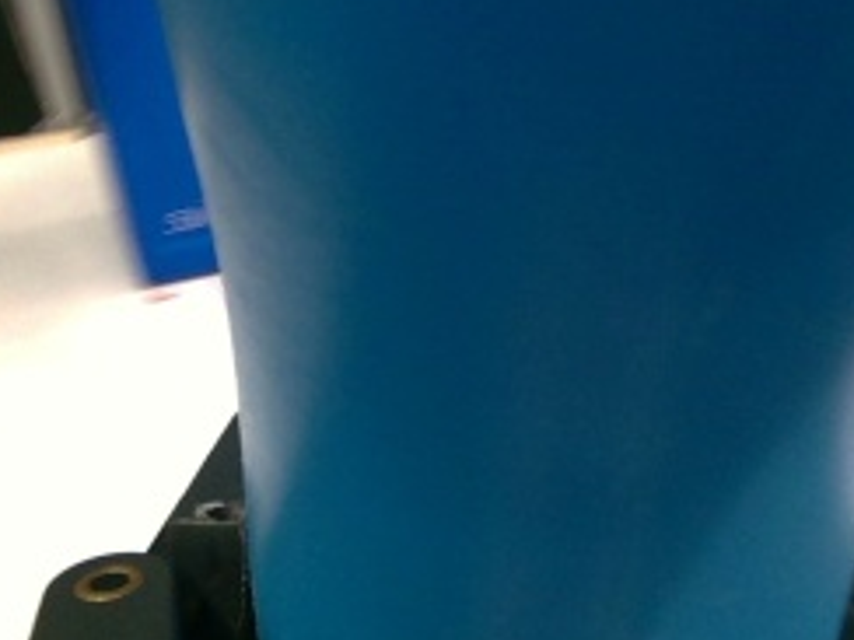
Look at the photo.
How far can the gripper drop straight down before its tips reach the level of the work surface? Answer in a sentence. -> The tips are 10.6 cm up.
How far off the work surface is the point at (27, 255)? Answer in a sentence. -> Its height is 0.0 cm.
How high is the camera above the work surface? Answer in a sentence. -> It's 18.2 cm up.
